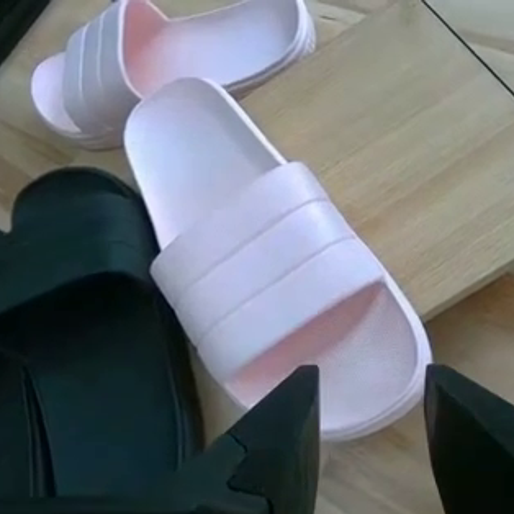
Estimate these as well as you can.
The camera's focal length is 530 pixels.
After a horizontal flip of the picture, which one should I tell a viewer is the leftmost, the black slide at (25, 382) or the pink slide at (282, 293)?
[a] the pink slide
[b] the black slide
[a]

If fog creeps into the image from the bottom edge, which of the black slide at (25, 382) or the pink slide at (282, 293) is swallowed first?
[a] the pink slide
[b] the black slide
[b]

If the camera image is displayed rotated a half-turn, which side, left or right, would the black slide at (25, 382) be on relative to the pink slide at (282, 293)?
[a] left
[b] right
[b]

